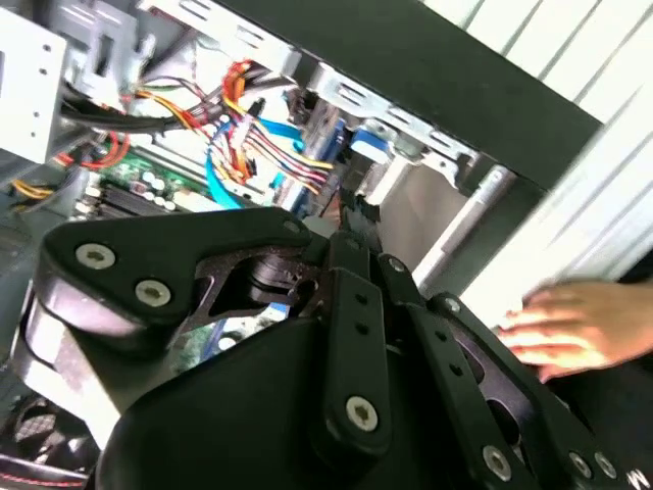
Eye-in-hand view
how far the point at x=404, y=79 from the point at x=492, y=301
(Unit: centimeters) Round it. 35
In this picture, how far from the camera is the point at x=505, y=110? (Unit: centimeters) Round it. 17
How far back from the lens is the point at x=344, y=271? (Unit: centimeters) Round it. 10
